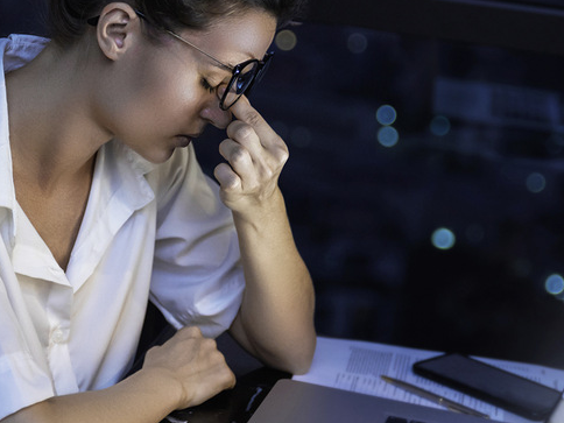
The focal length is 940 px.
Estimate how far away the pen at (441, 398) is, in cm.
133.3
